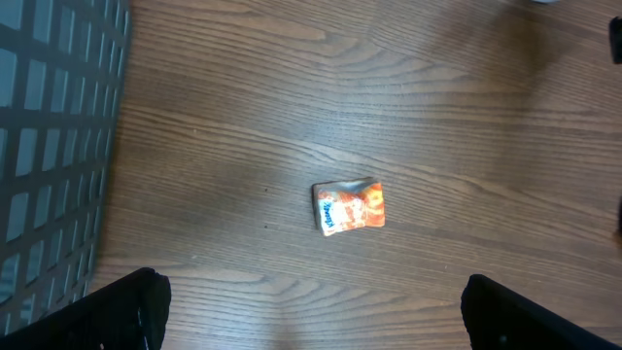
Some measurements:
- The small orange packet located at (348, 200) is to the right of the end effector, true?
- Yes.
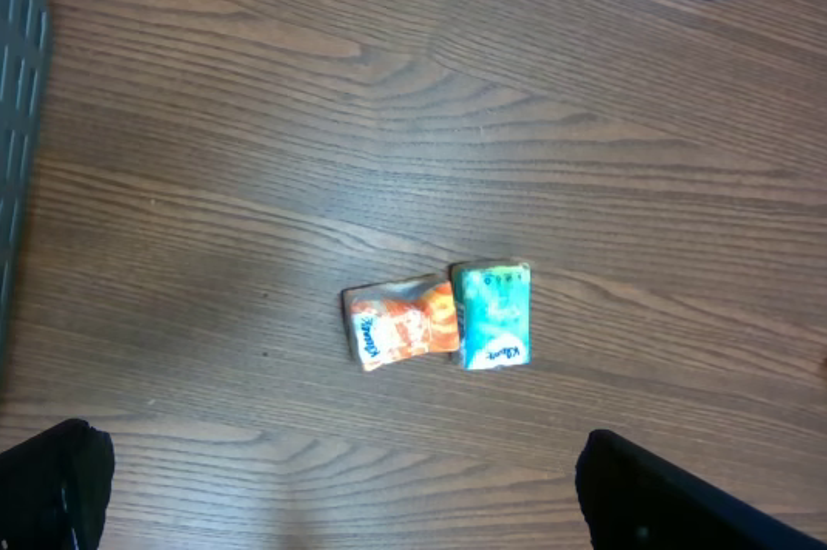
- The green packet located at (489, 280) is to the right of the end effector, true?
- Yes.
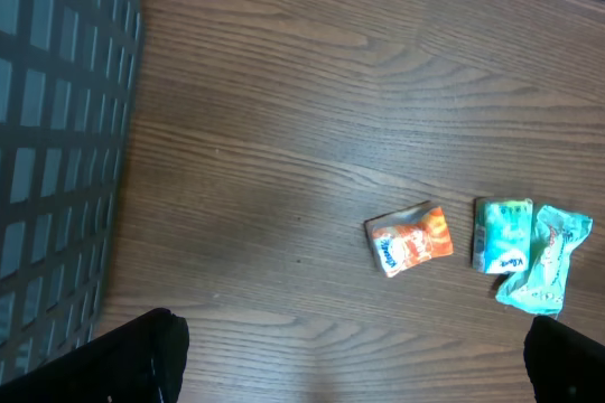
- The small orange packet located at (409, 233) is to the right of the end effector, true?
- Yes.
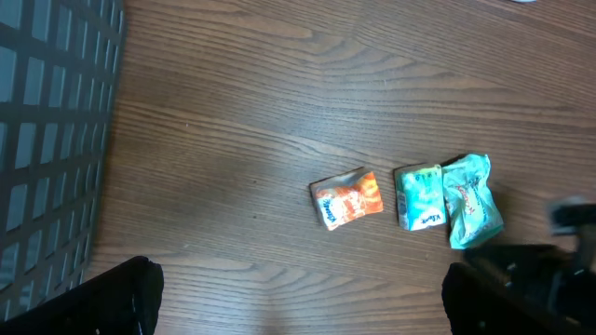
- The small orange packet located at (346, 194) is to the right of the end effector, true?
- Yes.
